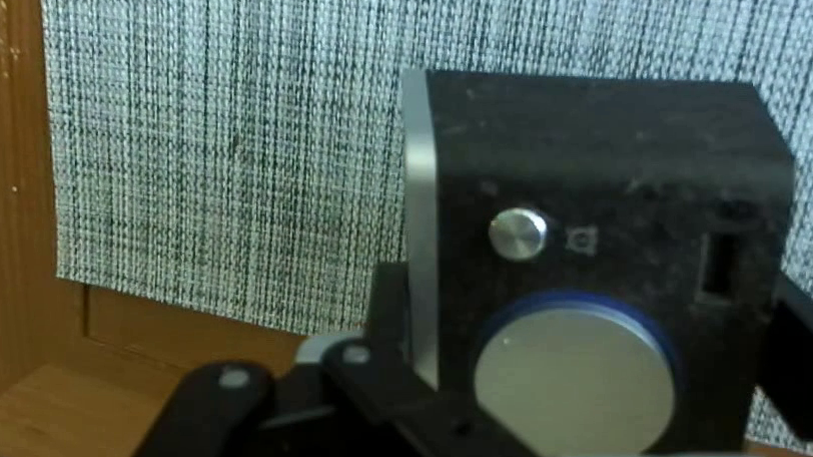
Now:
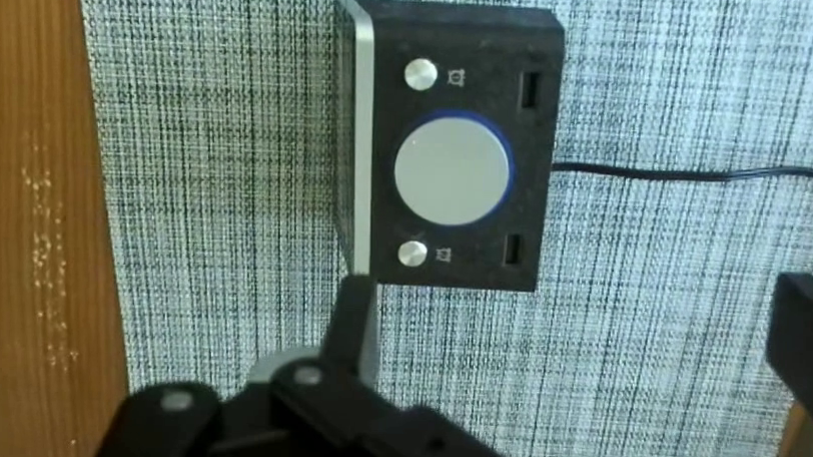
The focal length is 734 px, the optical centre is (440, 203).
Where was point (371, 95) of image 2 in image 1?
moved
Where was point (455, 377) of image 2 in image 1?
hidden
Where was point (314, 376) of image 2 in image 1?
on the gripper
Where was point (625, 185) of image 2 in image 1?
out of view
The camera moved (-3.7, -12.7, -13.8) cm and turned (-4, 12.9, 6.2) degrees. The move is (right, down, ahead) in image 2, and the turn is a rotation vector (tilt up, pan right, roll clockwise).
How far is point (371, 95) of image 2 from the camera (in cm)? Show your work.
In image 1: it moved, so can't triangulate
Depth ≈ 24.9 cm
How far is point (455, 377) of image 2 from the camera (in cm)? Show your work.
In image 1: hidden, so can't triangulate
Depth ≈ 36.6 cm
